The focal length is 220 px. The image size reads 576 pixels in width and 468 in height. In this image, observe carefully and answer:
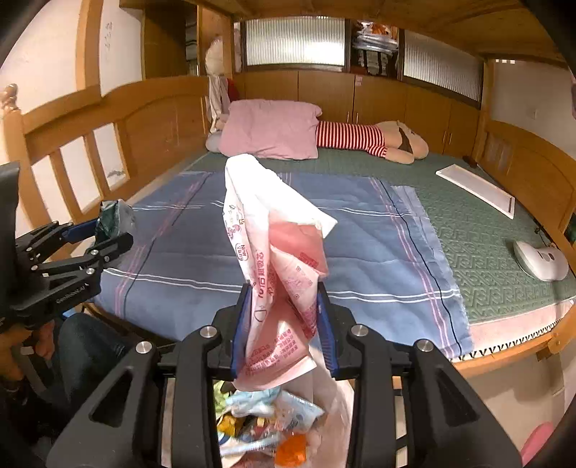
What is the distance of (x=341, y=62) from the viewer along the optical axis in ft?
3.862

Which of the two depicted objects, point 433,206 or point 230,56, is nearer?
point 433,206

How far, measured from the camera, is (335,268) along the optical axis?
0.456m

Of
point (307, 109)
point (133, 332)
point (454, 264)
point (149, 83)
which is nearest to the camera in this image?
point (133, 332)

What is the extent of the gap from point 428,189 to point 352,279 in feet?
2.141

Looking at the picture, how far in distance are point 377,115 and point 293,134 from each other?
73.9cm

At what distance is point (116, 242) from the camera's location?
0.158 meters

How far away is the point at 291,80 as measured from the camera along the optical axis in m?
1.268

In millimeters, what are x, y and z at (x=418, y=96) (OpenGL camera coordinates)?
(943, 969, -1124)

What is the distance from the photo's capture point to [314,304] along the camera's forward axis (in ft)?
0.359

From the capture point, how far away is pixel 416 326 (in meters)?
0.331

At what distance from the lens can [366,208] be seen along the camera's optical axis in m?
0.641

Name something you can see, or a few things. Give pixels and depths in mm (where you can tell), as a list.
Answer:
- open white trash bag [266,432]
- striped doll [374,138]: 1079 mm
- flat white board [475,189]
- green mattress [478,230]

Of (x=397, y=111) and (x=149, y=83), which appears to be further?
(x=397, y=111)

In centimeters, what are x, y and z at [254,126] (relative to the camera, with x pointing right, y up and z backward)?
(-15.4, 55.0, -103.3)

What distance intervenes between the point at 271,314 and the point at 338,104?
1564 millimetres

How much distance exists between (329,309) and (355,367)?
0.113 feet

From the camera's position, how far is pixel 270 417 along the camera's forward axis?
0.762 feet
